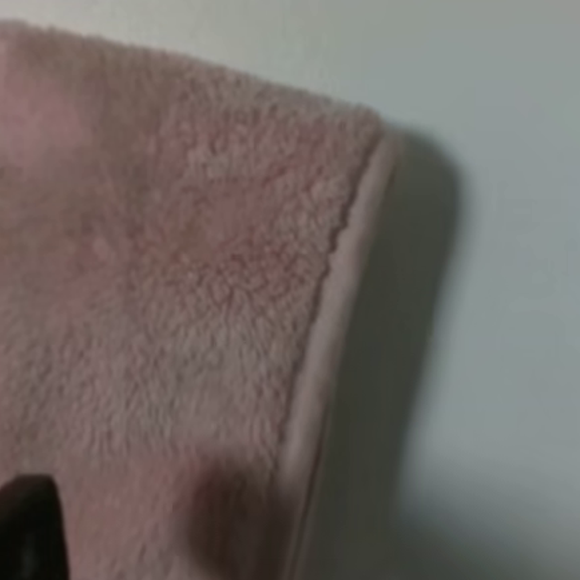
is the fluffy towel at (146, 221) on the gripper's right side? no
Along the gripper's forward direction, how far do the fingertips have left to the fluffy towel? Depth-wise, along the approach, the fluffy towel lies in front of the fingers by 4.1 cm.
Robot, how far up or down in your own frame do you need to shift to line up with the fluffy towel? The TCP, moving up or down in the tool frame to center on the fluffy towel, needs to go 3.7 cm up.
